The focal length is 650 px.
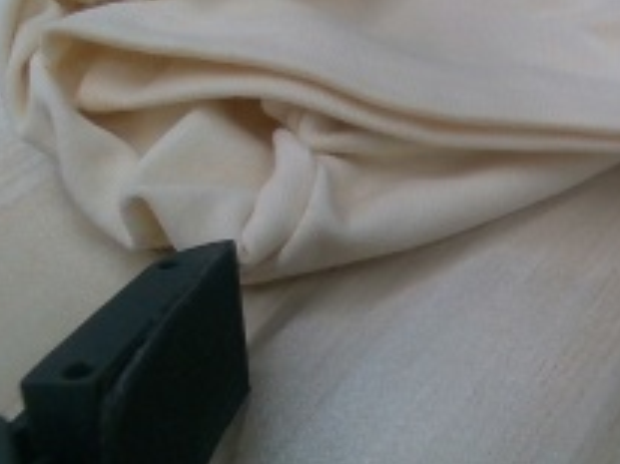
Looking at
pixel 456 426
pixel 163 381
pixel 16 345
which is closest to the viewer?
pixel 163 381

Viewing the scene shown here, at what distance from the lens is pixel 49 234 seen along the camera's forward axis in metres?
0.129

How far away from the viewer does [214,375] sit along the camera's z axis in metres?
0.082

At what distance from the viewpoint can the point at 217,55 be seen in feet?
0.383

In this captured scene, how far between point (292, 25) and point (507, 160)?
0.155 ft

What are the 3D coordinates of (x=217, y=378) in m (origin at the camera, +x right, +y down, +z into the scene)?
(-0.011, 0.018, 0.083)

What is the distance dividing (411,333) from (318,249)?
0.020 metres

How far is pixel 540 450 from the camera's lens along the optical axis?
9.0 centimetres

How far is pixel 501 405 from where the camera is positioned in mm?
96

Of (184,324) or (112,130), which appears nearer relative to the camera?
(184,324)

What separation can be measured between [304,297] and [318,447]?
26 mm

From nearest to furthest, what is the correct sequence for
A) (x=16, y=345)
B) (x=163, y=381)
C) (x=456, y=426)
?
(x=163, y=381) < (x=456, y=426) < (x=16, y=345)

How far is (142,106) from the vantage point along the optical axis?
0.126 meters

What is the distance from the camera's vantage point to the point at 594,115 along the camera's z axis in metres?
0.104

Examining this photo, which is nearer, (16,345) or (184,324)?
(184,324)

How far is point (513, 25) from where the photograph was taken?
129 millimetres

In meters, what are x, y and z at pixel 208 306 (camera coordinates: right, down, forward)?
(-0.012, 0.009, 0.081)

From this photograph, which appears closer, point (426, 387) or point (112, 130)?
point (426, 387)

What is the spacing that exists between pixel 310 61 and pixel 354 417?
0.060 m

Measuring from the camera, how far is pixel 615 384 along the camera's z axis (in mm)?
94

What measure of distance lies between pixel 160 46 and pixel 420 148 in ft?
0.160

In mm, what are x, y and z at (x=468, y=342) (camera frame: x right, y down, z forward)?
(26, 18, 103)

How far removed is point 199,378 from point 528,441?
0.159 feet
